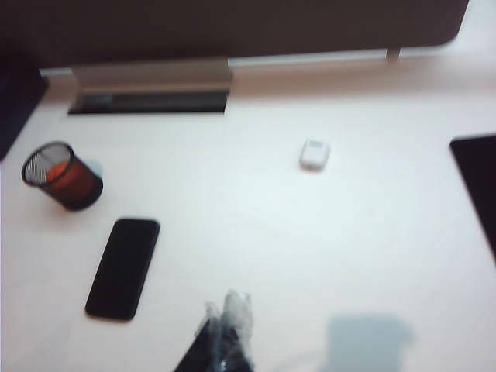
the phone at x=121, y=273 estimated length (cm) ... 15.5
